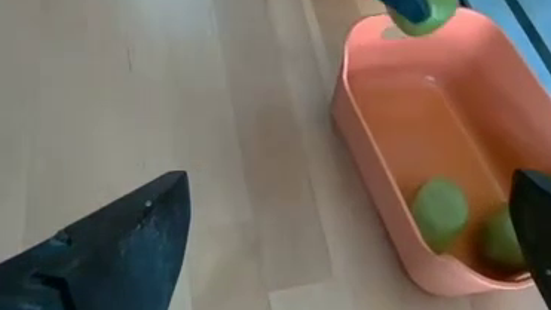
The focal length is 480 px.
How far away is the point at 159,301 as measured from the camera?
9.4 cm

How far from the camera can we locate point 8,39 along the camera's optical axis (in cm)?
36.0

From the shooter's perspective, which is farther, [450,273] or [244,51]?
[244,51]

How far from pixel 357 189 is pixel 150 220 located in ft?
0.936

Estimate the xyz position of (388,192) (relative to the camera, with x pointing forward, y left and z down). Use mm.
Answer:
(318, -75, 24)

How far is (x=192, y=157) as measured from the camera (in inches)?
13.55

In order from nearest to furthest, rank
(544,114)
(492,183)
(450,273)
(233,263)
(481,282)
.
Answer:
(481,282) < (450,273) < (233,263) < (544,114) < (492,183)

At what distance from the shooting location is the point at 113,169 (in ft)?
1.074

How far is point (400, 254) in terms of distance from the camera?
329mm

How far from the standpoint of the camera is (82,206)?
311 millimetres

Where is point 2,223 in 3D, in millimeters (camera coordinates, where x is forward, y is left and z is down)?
(297, 162, 40)

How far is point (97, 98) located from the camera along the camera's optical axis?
1.152 ft

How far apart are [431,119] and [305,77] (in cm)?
11.4

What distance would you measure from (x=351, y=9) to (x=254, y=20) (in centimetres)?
10.1

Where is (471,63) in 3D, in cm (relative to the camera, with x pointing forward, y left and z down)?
(39.4, -16.6, -7.8)

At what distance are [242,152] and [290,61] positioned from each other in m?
0.100

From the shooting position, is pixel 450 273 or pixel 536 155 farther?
pixel 536 155

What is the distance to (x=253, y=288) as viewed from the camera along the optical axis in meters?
0.310

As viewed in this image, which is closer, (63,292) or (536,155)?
(63,292)

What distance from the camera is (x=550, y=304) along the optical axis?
3.65 inches

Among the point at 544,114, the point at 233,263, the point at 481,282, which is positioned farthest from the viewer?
the point at 544,114

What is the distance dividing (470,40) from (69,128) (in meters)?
0.314

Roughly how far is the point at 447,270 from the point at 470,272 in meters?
0.019
